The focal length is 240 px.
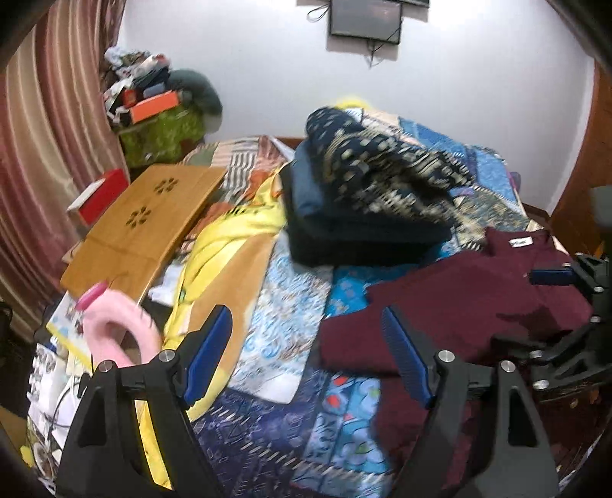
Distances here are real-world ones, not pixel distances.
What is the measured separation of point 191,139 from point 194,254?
1.124m

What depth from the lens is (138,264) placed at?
0.395m

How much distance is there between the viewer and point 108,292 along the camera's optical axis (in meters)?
0.290

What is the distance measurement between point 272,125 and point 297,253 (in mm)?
1214

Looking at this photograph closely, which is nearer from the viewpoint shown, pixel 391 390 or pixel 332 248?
pixel 391 390

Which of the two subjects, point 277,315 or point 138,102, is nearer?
point 277,315

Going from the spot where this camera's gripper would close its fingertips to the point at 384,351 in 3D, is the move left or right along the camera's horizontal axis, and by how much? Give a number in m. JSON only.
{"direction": "right", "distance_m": 0.087}

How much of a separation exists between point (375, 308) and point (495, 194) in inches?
15.65

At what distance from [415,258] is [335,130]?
9.27 inches

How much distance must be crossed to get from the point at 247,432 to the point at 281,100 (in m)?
1.439

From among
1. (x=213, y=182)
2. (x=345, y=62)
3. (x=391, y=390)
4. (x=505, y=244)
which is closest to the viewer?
(x=391, y=390)

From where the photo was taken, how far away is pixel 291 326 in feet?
0.932

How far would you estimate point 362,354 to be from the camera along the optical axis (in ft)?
0.780

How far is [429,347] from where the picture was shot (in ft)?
0.249

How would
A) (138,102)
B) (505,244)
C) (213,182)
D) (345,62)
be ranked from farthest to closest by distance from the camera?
(345,62)
(138,102)
(213,182)
(505,244)

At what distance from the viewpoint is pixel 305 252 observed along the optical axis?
1.130 feet

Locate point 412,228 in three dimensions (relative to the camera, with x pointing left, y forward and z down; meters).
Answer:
(-0.142, 0.289, -0.028)

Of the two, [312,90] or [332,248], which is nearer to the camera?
[332,248]

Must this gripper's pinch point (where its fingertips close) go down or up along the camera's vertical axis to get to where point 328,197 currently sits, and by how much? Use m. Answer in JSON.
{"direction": "up", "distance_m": 0.093}

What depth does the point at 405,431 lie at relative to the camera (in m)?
0.164

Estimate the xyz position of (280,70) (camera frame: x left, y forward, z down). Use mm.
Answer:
(141, 1022, -995)

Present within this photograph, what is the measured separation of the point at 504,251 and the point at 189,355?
40.4 cm

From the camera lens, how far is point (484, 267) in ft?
0.889

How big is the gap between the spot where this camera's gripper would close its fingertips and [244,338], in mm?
159

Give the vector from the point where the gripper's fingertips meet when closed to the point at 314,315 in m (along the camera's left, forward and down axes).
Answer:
(-0.012, 0.172, 0.053)

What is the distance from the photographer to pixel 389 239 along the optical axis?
12.19 inches

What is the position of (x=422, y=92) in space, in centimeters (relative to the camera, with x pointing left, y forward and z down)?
(-67.6, 101.5, -91.1)
